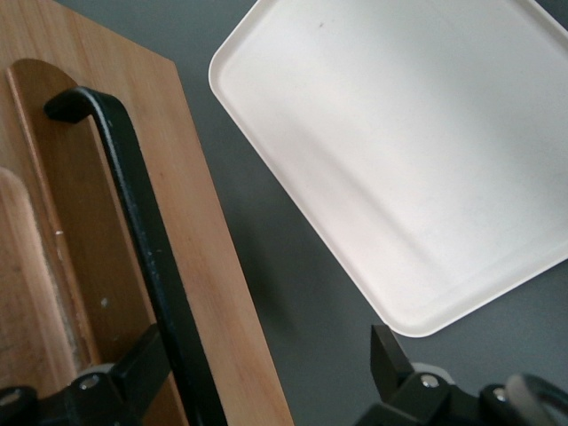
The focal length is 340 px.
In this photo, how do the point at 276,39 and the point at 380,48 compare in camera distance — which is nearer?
the point at 380,48

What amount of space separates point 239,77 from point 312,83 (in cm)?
9.4

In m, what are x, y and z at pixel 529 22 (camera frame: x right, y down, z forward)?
(0.206, -0.163, 0.290)

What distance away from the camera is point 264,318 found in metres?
0.421

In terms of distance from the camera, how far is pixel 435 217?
0.332 metres

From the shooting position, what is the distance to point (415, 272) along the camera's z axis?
34.4cm

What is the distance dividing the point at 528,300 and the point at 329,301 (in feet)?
0.621

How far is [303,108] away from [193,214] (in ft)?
0.729

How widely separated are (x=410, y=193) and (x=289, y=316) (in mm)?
198

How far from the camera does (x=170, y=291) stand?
0.123m

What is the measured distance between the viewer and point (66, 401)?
0.090 meters

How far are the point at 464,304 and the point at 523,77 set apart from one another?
0.697ft

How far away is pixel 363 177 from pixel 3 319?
308mm

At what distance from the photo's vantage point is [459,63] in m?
0.313

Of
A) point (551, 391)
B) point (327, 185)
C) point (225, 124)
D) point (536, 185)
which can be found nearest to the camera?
point (551, 391)

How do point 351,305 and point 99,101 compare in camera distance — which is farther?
point 351,305

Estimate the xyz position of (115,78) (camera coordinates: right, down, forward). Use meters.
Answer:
(-0.091, -0.072, 0.180)

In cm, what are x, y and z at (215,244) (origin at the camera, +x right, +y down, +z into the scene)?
(-4.4, 1.9, 20.8)

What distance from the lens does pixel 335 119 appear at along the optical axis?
1.190ft

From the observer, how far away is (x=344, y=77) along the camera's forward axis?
1.165ft

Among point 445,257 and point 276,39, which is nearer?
point 445,257

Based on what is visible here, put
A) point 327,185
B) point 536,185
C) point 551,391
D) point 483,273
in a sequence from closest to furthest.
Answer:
1. point 551,391
2. point 536,185
3. point 483,273
4. point 327,185

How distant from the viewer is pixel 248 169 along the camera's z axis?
0.411 meters
